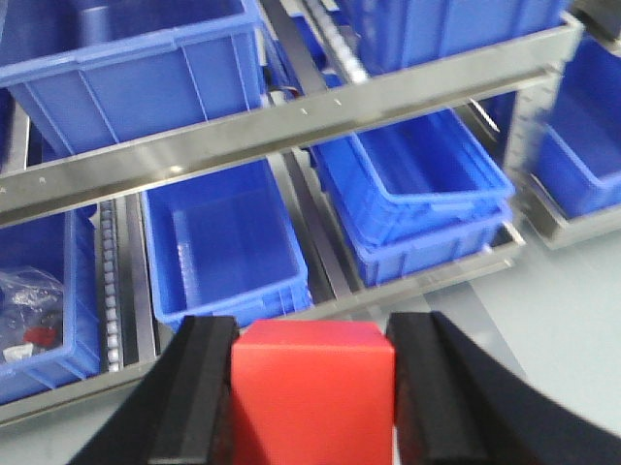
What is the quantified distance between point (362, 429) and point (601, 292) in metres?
1.32

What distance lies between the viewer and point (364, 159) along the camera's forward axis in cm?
93.6

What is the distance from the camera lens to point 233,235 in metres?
1.41

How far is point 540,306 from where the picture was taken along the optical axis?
3.874 feet

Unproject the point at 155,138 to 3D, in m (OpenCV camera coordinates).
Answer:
(-0.223, -0.112, 0.696)

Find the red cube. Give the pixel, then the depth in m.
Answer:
[312, 397], 0.097 m

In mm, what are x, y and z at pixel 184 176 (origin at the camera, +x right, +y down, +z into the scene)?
(-196, -61, 750)

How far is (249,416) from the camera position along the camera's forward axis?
9.8 cm

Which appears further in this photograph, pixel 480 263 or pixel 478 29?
pixel 480 263

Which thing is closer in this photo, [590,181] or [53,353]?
[53,353]

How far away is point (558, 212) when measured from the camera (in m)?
1.35

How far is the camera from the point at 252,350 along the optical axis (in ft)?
0.32

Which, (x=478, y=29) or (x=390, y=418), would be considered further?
(x=478, y=29)

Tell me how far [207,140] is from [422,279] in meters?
0.78

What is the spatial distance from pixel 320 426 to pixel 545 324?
1237 millimetres

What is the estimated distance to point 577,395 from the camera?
3.539 feet

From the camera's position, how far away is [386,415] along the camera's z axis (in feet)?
0.33

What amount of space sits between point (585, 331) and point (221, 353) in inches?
49.80
